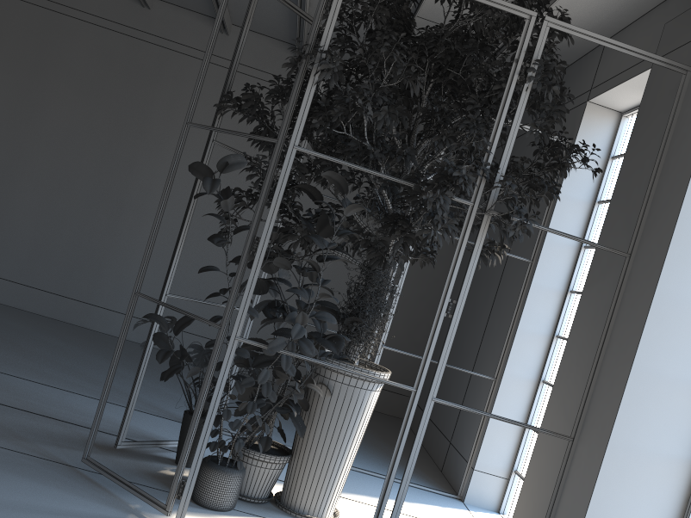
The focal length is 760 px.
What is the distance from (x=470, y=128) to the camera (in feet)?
15.6

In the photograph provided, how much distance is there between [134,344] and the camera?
981cm

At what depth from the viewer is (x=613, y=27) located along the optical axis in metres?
6.51

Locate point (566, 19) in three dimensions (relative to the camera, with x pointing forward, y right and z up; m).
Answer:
(4.67, 1.34, 1.46)

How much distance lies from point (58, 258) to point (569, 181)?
652 centimetres

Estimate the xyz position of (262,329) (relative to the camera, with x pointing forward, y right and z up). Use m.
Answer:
(10.12, -1.10, -0.94)

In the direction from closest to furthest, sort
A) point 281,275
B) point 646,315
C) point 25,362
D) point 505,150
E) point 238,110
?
point 646,315 → point 505,150 → point 238,110 → point 281,275 → point 25,362

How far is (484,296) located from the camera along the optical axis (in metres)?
8.18

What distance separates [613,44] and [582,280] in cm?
265

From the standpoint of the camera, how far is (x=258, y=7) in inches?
355

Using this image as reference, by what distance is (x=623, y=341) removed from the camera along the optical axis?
167 inches

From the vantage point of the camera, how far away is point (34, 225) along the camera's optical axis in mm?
9898

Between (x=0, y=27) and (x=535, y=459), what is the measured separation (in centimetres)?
856

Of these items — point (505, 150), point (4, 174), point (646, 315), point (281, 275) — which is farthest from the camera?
point (4, 174)

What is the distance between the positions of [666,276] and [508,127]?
5.71m

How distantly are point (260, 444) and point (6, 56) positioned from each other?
23.9 ft

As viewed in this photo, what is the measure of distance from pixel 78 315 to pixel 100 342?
920 mm

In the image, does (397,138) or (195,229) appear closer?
(397,138)

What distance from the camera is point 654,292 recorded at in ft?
13.4

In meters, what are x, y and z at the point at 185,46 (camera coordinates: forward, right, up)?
(10.03, -2.06, 2.74)

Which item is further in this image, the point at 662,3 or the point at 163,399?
the point at 163,399

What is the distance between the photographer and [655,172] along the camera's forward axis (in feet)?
14.6

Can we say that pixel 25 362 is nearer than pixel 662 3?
No
